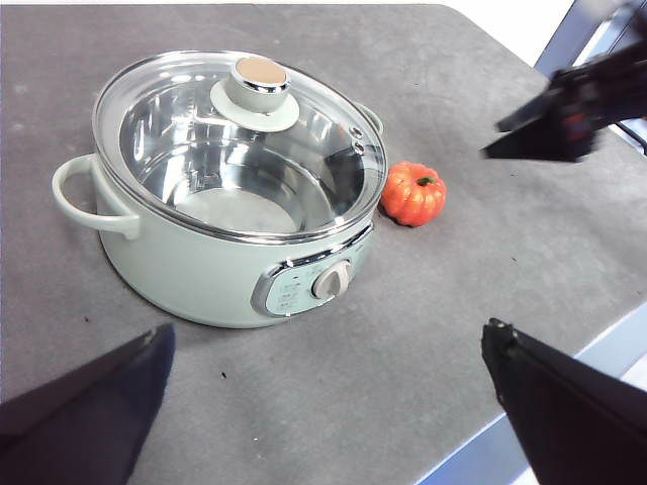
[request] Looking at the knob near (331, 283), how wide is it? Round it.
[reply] 3 cm
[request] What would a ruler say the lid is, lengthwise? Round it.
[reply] 24 cm
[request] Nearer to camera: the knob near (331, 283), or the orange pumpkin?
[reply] The knob
